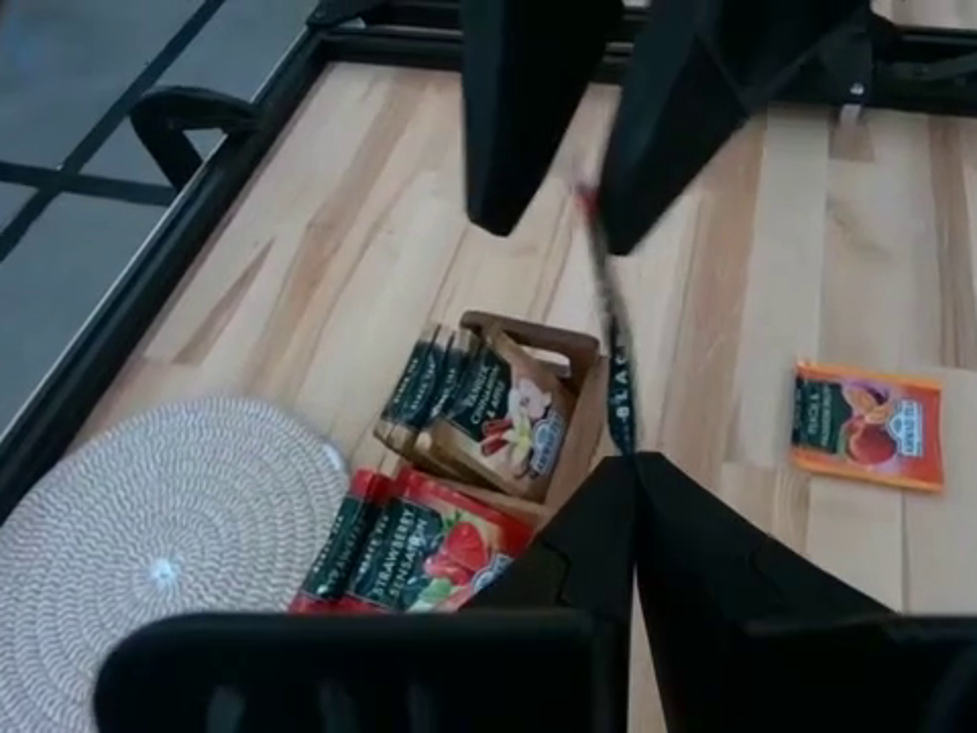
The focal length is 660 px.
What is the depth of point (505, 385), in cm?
30.1
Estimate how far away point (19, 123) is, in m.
2.002
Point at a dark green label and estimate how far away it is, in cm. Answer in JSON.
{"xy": [823, 410], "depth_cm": 34.7}
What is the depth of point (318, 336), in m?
0.399
